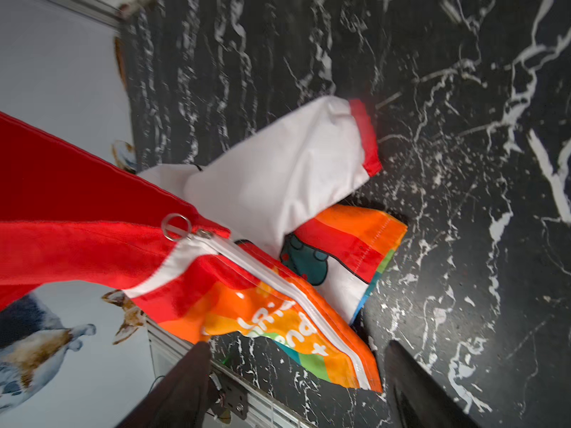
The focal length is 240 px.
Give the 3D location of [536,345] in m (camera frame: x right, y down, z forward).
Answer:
(0.245, 0.120, 0.218)

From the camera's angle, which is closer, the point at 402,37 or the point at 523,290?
the point at 523,290

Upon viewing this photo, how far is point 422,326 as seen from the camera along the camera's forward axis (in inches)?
10.93

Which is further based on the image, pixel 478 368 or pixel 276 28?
pixel 276 28

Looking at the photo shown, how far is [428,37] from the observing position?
0.24 m

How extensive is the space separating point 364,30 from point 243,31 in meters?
0.19

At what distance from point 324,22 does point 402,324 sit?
0.36 m

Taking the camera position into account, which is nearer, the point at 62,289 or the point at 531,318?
the point at 531,318

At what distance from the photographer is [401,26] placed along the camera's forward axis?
0.25 meters

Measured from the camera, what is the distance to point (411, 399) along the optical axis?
7.3 cm

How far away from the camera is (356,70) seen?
0.28m

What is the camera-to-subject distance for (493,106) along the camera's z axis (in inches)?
8.40

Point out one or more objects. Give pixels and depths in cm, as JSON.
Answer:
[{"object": "white zipper", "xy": [291, 289], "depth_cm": 22.3}]

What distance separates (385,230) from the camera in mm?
266

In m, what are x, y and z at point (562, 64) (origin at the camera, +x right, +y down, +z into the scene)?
(0.227, -0.114, 0.185)

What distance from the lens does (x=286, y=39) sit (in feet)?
1.09

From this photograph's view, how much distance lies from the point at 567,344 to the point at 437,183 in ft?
0.58

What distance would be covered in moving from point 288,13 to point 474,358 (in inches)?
17.86
